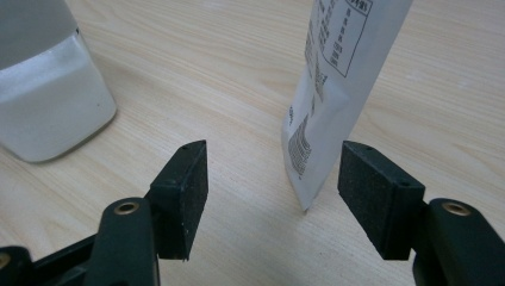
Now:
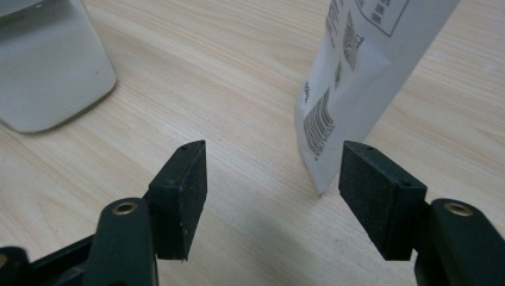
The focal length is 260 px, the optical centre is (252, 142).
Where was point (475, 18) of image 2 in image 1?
[450, 38]
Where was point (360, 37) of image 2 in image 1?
[324, 75]
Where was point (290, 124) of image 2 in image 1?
[277, 145]
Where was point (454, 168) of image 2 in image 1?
[430, 181]
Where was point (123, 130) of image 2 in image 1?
[122, 156]
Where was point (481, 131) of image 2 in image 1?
[456, 145]
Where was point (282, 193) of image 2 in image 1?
[270, 211]
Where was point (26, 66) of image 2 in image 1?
[36, 104]
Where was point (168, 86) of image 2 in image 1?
[164, 113]
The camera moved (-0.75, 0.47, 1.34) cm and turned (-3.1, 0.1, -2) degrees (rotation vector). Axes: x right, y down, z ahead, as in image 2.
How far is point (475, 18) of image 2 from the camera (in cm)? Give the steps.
In image 1: (450, 38)
Lens distortion: small
Corrected for the turn = (450, 38) rotated by (3.1, -0.1, 2) degrees = (458, 29)
Parallax in x = 458 - 475 = -17 px
Pixels from centre = 458 - 252 = 206 px
Depth = (focal length · move right - pixels from centre · move ahead) / parallax = (260 · (-0.75) - 206 · 1.34) / (-17) = (-195 - 276.04) / (-17) = -471.04 / (-17) = 27.7 cm
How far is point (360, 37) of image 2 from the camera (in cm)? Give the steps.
In image 1: (324, 75)
Lens distortion: small
Corrected for the turn = (324, 75) rotated by (3.1, -0.1, 2) degrees = (327, 62)
Parallax in x = 327 - 360 = -33 px
Pixels from centre = 327 - 252 = 75 px
Depth = (focal length · move right - pixels from centre · move ahead) / parallax = (260 · (-0.75) - 75 · 1.34) / (-33) = (-195 - 100.5) / (-33) = -295.5 / (-33) = 9.0 cm
